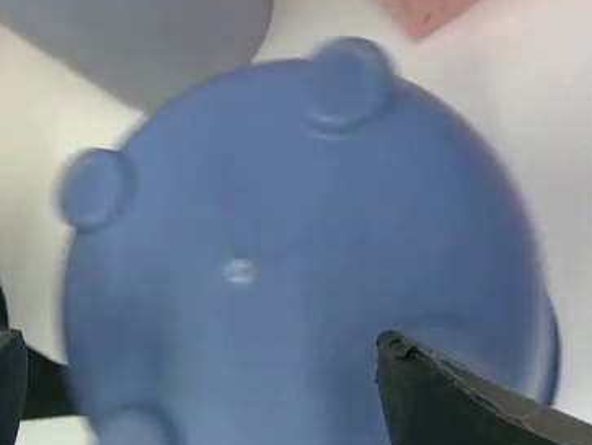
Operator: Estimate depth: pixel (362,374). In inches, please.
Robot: 8.5 in
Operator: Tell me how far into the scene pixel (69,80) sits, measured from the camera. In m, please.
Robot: 0.642 m
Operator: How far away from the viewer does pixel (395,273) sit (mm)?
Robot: 223 mm
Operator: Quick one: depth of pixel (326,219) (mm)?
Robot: 233 mm
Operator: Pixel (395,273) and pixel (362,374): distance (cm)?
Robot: 3.6 cm
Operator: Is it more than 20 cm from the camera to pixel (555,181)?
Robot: yes
